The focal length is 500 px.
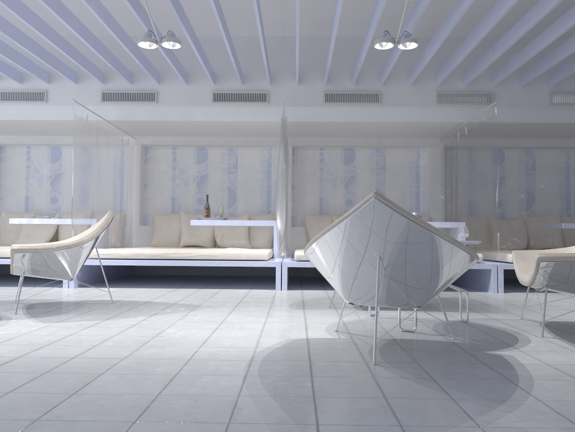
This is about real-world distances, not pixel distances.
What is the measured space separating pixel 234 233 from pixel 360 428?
563 cm

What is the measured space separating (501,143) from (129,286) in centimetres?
542

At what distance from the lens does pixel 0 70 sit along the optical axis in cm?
585

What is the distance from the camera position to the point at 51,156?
7475mm

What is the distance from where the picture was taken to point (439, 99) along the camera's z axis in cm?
619

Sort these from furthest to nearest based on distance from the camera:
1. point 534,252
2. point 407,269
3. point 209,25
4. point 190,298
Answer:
point 209,25 → point 190,298 → point 534,252 → point 407,269

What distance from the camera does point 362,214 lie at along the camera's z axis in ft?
7.36

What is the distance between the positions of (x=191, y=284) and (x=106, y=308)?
76.5 inches

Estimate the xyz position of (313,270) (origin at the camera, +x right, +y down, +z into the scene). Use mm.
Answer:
(366, 777, 7137)

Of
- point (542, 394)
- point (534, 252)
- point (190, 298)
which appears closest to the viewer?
point (542, 394)

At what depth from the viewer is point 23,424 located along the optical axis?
143 centimetres

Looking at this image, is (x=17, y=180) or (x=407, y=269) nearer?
(x=407, y=269)

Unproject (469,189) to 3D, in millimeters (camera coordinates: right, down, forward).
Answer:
(2184, -320, 5968)

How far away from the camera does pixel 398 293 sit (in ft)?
7.85

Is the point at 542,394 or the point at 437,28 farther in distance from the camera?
the point at 437,28

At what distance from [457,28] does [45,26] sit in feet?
15.0

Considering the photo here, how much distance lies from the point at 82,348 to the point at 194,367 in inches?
27.2

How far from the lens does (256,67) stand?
20.6ft

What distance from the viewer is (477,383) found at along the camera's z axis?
74.3 inches

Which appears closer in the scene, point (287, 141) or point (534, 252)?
point (534, 252)

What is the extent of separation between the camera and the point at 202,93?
20.5 ft

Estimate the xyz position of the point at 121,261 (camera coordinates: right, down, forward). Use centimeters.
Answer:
(-172, 47, 517)

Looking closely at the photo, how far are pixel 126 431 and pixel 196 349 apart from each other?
104 centimetres
